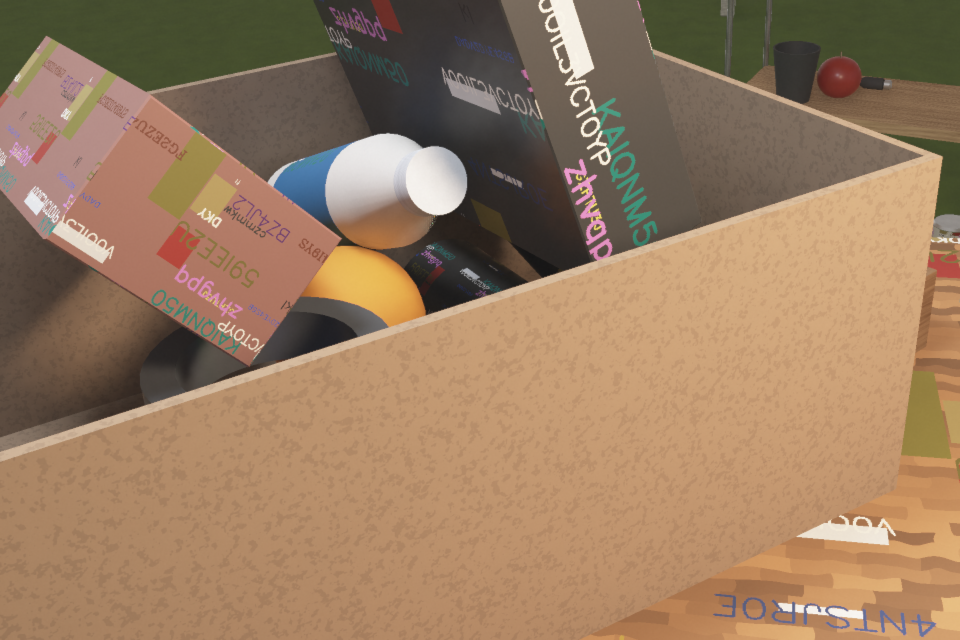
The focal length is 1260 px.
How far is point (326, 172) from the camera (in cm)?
60.1
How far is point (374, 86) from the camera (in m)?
0.646
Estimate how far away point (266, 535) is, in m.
0.418
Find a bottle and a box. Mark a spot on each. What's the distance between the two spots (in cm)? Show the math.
Bottle: at (376, 189), depth ≈ 56.9 cm
Box: at (153, 202), depth ≈ 46.5 cm
Gap in the image plane ≈ 7.5 cm
Depth gap = 56.9 - 46.5 = 10.4 cm
Straight-line distance = sqrt(gap in the image plane^2 + depth gap^2) = sqrt(7.5^2 + 10.4^2) = 12.8 cm
